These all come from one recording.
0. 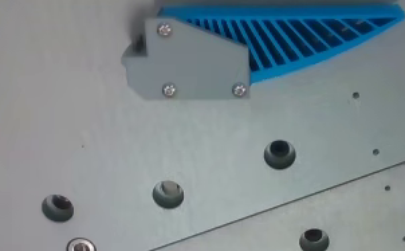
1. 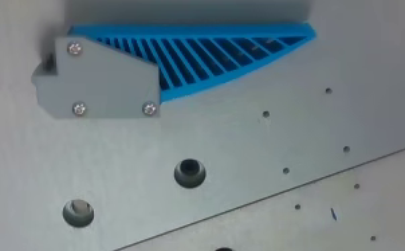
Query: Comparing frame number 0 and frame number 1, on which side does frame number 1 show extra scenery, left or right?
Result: Right
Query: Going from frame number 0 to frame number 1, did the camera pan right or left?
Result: Right
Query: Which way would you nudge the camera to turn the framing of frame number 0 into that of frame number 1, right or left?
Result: Right
